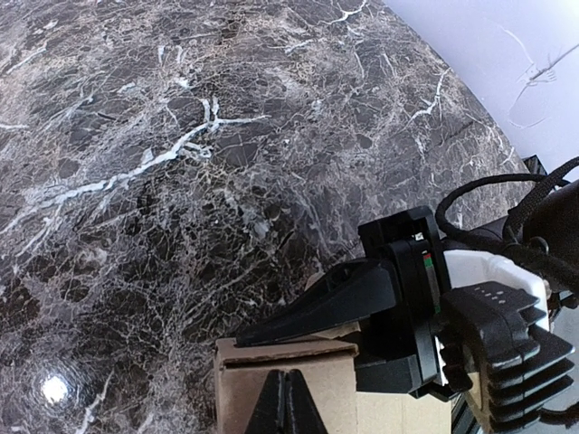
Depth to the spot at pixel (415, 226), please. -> 13.7 cm
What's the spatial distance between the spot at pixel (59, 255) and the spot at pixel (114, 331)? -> 6.0 cm
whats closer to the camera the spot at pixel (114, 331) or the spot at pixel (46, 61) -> the spot at pixel (114, 331)
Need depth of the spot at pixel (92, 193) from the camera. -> 18.1 cm
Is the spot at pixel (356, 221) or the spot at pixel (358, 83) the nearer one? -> the spot at pixel (356, 221)
